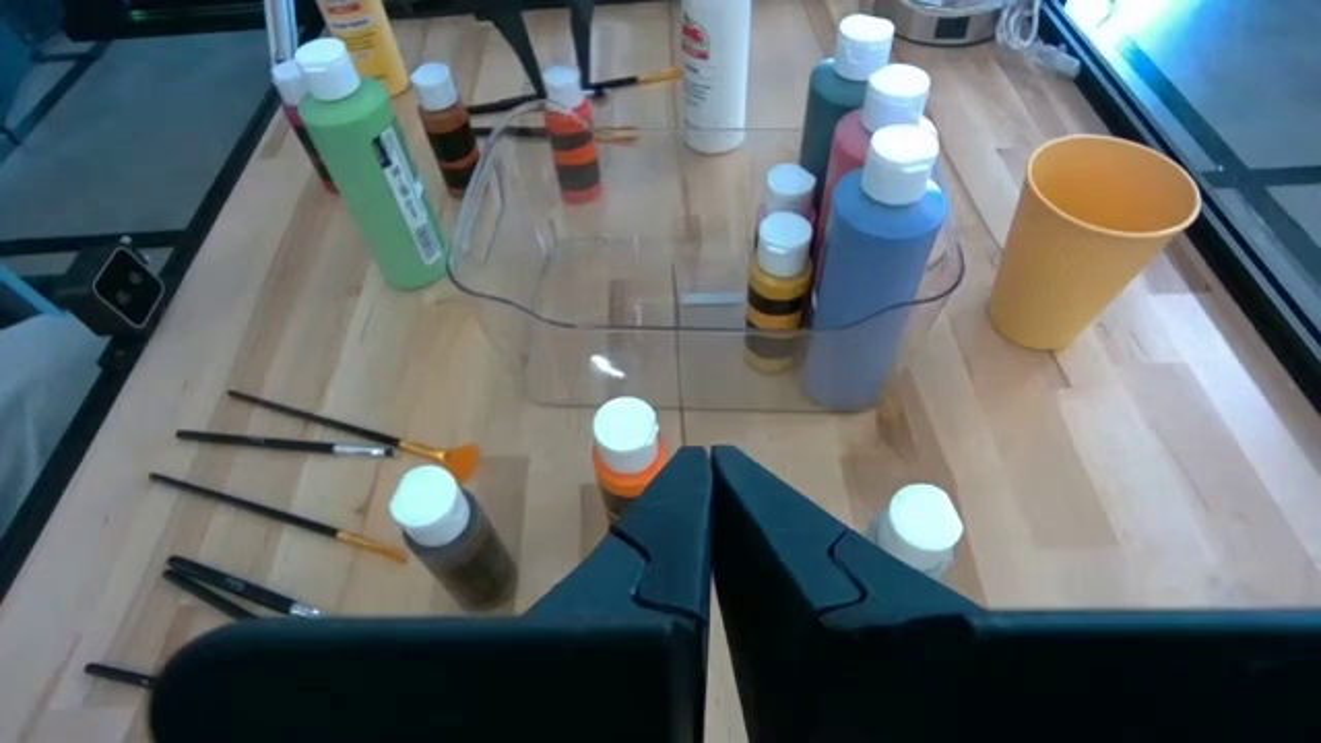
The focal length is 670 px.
If the green paint bottle seen at (345, 110) tows the smooth white cap seen at (626, 430) behind it, which way is the pair heading in the image, left or right? Return JSON. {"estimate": "left"}
If a laser dot intended for the green paint bottle seen at (345, 110) fell on the smooth white cap seen at (626, 430), would the dot be off to the left or right of where it should be? Return JSON. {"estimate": "right"}
With a gradient filter shading the upper part of the frame, which of the smooth white cap seen at (626, 430) or the white bottle seen at (713, 60) receives heavier shading? Return JSON. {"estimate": "the white bottle"}
